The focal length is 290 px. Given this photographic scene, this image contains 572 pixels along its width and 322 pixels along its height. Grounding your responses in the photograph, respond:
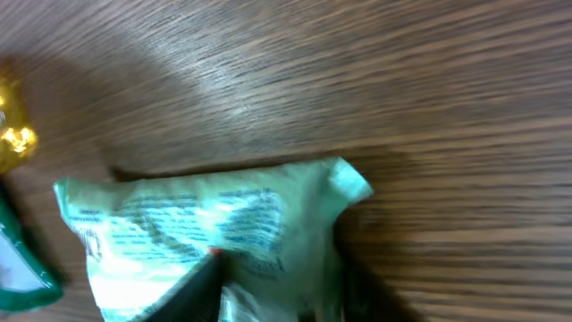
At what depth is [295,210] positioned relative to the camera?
0.078 m

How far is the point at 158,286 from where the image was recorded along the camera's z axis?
0.102 metres

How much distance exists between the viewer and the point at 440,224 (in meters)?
0.078

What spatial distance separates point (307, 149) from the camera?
0.286 feet

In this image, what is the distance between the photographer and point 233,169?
101mm

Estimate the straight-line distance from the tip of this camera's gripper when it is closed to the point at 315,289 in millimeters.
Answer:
17

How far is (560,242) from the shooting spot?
68 mm

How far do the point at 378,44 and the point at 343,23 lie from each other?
0.40 inches

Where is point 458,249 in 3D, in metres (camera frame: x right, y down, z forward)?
(0.048, 0.024, 0.078)

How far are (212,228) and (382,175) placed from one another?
5.2 cm

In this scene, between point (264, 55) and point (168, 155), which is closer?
point (264, 55)

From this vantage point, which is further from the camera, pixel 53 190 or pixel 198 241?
pixel 53 190

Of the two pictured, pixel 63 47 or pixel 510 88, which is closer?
pixel 510 88

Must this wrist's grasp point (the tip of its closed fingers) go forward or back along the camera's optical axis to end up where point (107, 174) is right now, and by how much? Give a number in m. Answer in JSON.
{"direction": "forward", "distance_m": 0.039}

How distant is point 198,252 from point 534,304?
0.094 m

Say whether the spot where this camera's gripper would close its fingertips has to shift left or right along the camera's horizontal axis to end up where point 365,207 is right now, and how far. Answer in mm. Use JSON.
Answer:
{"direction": "right", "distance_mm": 24}

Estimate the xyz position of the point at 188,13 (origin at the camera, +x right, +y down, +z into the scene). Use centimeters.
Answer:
(-2.9, -4.5, 8.9)

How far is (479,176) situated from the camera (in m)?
0.070

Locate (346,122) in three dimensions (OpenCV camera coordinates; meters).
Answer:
(0.017, -0.010, 0.080)

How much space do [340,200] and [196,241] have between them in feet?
0.152

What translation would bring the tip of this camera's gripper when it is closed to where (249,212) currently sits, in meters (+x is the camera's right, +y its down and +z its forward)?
(-0.009, -0.020, -0.013)

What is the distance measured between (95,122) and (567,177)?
0.519 feet

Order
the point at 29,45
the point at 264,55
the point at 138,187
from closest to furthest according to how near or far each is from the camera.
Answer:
the point at 264,55 → the point at 138,187 → the point at 29,45

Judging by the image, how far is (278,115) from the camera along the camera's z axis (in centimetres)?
8.7

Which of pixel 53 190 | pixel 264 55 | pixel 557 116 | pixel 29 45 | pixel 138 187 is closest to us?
pixel 557 116

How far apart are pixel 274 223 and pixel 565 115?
2.72 inches

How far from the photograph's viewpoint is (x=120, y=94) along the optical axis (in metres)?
0.113
